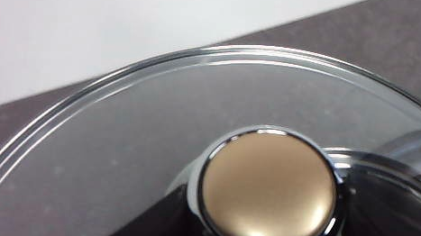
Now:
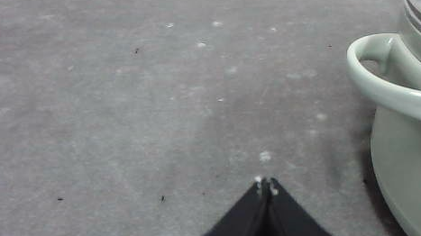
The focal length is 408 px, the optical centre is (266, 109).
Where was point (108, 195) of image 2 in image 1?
out of view
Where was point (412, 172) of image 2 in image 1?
out of view
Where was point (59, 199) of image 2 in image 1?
out of view
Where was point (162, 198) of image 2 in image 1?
out of view
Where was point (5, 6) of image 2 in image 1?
out of view
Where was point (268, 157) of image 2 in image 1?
out of view
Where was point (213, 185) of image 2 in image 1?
out of view
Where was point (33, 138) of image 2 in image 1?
out of view
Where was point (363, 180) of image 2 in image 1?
out of view
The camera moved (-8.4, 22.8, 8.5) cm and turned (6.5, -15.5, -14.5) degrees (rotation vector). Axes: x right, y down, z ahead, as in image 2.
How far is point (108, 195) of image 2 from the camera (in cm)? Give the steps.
Match in image 1: out of view, so can't triangulate
Estimated depth ≈ 29.5 cm
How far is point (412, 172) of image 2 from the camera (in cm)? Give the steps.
Match in image 1: out of view, so can't triangulate
Estimated depth ≈ 21.6 cm
